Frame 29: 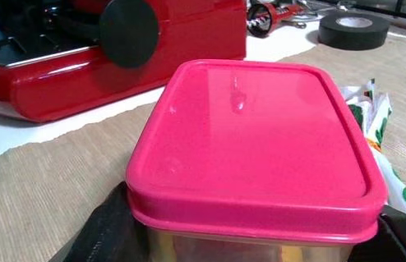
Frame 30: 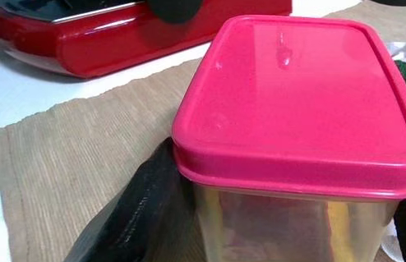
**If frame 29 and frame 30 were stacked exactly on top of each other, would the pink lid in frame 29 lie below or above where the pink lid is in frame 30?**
below

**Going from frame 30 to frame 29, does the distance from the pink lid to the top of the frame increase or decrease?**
increase

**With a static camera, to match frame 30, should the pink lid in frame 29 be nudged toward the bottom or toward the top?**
toward the top

